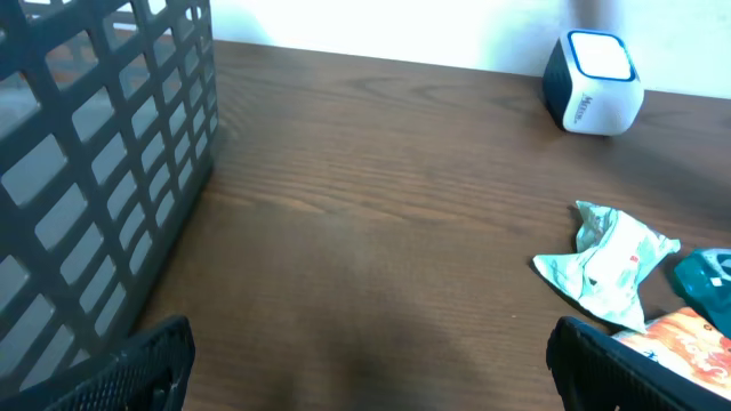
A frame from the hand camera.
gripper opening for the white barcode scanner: 11.6 centimeters
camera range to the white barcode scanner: 41.6 centimeters
